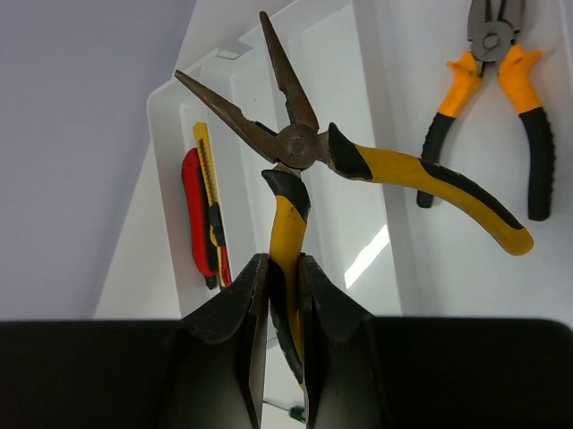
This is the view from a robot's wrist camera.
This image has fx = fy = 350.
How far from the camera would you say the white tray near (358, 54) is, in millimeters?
Approximately 257 millimeters

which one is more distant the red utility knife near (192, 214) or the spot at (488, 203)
The red utility knife near (192, 214)

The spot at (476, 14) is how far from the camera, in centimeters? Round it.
Approximately 20 centimeters

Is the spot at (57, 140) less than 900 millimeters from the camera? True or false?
True

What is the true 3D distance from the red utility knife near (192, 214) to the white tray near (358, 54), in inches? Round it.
Approximately 9 inches

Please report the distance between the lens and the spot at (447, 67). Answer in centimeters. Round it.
Approximately 22 centimeters

